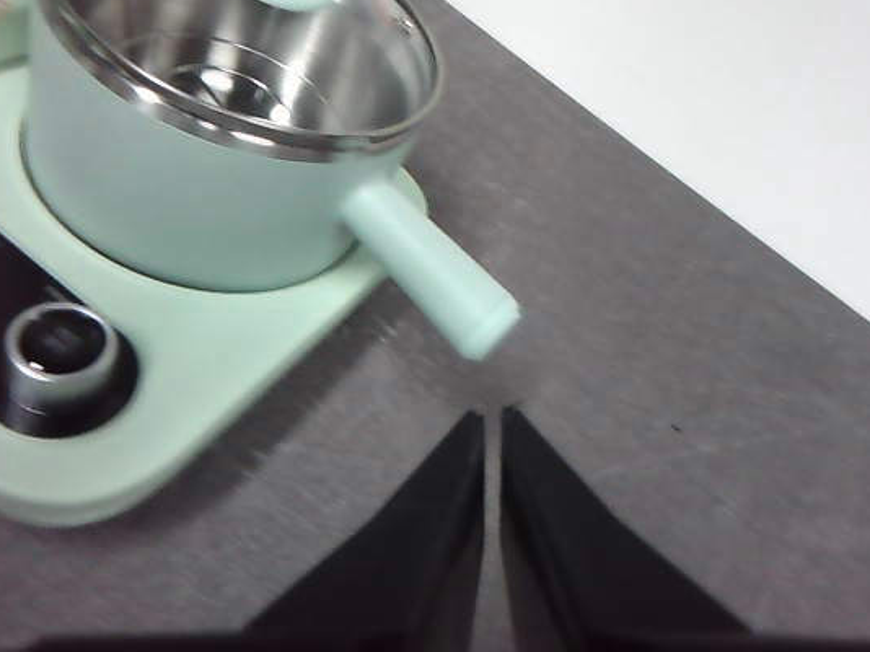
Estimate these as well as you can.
Query: Where does the lid sit, left or right, with respect to the gripper?
(a) right
(b) left
Result: (b) left
Query: What's the hand-relative offset to the pot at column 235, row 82?
(a) left: 12.1 centimetres, down: 2.3 centimetres, forward: 25.4 centimetres
(b) right: 12.1 centimetres, down: 2.3 centimetres, forward: 25.4 centimetres
(c) right: 12.1 centimetres, up: 2.3 centimetres, forward: 25.4 centimetres
(d) left: 12.1 centimetres, up: 2.3 centimetres, forward: 25.4 centimetres
Result: (d) left: 12.1 centimetres, up: 2.3 centimetres, forward: 25.4 centimetres
Query: Going 14 centimetres along the direction the fingers point: short of the lid still?
(a) No
(b) Yes
Result: (b) Yes
